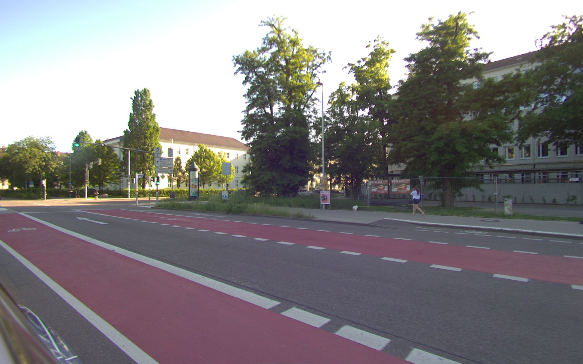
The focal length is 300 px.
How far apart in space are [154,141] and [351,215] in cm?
5400

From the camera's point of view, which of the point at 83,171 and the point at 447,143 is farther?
the point at 83,171

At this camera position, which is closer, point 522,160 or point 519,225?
point 519,225

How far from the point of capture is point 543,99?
1211 inches

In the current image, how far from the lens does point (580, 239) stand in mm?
9647

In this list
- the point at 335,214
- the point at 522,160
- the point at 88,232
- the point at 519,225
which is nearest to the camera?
the point at 88,232

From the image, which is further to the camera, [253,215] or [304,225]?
[253,215]

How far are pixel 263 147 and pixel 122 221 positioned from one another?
1516 centimetres

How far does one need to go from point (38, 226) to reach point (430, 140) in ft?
76.9

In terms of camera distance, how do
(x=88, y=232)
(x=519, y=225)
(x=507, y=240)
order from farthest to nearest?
(x=519, y=225) > (x=88, y=232) > (x=507, y=240)

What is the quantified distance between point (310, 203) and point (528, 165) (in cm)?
3447

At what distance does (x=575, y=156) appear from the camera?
3605 centimetres

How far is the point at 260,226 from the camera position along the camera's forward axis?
12.4m

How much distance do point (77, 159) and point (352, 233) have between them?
64.4 meters

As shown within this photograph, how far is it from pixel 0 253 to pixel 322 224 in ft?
34.9

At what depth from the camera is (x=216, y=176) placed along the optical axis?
7487 cm

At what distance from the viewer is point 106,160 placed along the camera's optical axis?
59.9 metres

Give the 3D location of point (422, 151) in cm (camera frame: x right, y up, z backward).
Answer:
(1022, 215, -2288)

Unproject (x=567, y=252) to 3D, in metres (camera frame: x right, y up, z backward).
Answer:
(6.59, -1.63, -7.11)

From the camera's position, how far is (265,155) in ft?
92.3

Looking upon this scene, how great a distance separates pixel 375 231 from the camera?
37.0 ft

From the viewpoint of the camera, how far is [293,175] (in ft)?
97.3

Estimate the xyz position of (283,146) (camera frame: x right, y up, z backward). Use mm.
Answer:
(-308, 3235, -29229)
